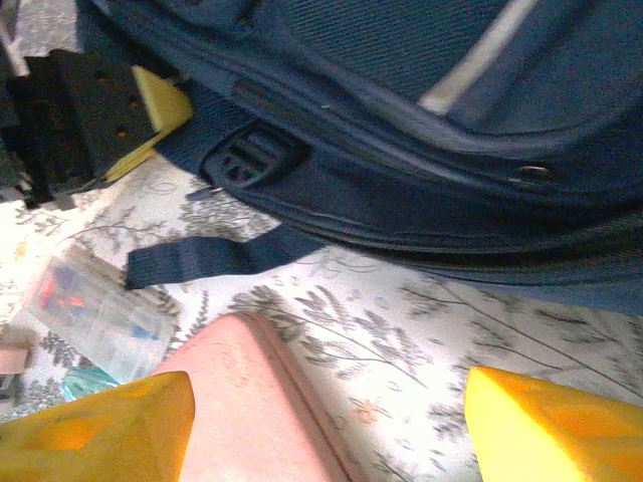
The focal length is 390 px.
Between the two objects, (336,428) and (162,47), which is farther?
(162,47)

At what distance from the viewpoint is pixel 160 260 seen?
230 millimetres

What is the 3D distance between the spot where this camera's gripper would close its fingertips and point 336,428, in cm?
9.6

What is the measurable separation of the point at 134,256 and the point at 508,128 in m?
0.22

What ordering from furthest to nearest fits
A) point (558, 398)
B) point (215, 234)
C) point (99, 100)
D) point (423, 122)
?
point (215, 234) → point (99, 100) → point (423, 122) → point (558, 398)

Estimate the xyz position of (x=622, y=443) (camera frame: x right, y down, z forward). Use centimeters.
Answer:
(4.6, 3.1, 6.0)

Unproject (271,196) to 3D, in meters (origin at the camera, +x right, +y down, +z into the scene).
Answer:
(-0.025, -0.021, 0.187)

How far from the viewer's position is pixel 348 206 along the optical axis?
0.17 meters

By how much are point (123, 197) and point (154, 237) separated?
4.8 centimetres

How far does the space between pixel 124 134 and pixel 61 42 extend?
25.2cm

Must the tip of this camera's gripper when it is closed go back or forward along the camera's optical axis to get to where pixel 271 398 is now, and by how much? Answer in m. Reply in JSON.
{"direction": "forward", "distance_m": 0.072}

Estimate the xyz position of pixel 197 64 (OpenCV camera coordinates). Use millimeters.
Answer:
(-66, -91, 202)

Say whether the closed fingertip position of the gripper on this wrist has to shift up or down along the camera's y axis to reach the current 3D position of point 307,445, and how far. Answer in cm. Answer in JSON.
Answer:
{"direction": "down", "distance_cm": 4.6}

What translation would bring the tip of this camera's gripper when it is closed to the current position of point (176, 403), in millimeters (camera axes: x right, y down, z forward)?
(-33, 0, -9)

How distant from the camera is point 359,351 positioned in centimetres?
18.2

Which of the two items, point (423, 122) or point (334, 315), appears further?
point (334, 315)

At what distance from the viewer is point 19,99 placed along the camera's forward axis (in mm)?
171

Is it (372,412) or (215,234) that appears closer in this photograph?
(372,412)

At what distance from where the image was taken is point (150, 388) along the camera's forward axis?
8.1 cm

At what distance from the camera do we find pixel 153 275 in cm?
23.3

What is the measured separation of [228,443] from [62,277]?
169 millimetres

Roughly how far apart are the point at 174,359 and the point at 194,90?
150 mm

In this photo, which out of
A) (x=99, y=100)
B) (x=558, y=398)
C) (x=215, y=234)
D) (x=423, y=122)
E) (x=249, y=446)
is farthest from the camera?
(x=215, y=234)

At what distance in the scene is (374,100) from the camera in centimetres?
14.9

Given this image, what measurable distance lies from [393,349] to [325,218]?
67 mm

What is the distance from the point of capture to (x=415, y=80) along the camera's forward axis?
134 mm

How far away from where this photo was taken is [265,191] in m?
0.19
